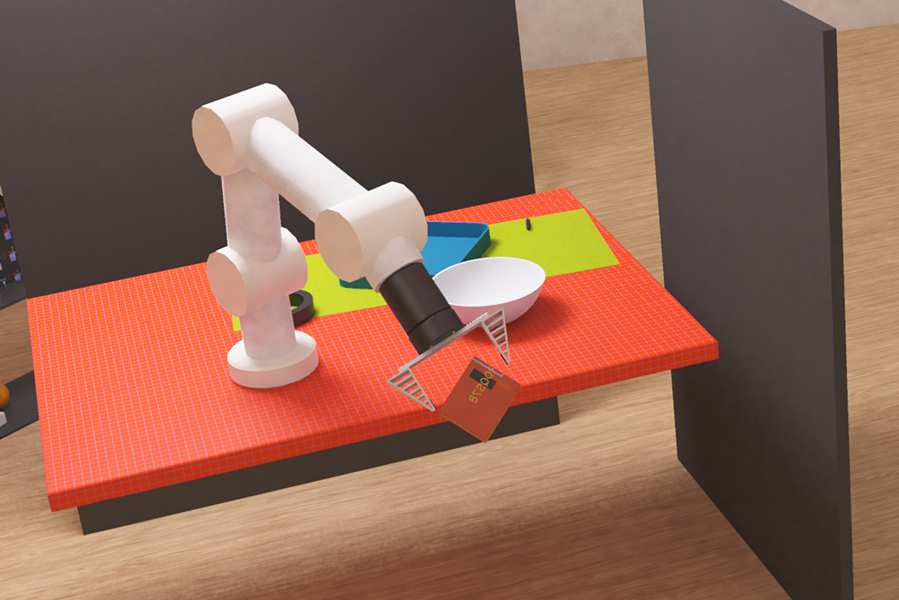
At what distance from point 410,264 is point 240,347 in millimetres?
459

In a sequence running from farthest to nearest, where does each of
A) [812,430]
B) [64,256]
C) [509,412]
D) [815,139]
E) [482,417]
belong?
[509,412] → [64,256] → [812,430] → [815,139] → [482,417]

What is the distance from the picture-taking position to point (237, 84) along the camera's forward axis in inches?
125.82

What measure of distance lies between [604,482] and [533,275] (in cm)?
80.4

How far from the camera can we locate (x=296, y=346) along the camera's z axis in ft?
8.544

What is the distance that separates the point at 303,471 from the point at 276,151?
4.201 ft

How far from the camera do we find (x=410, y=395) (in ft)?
7.368

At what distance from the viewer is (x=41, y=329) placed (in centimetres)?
286.3

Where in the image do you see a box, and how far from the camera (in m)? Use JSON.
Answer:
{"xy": [480, 399], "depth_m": 2.235}

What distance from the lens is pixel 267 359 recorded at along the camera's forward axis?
257.5 centimetres

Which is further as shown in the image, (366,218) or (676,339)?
(676,339)

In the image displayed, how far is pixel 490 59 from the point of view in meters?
3.300

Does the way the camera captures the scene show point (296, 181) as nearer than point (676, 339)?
Yes

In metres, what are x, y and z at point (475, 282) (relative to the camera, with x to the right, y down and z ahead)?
(0.040, -0.027, 2.756)

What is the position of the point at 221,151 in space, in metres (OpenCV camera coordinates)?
(-0.309, -0.201, 2.406)

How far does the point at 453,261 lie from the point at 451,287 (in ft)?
0.564

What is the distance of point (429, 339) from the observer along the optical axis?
2.237 m

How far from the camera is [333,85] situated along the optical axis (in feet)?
10.635
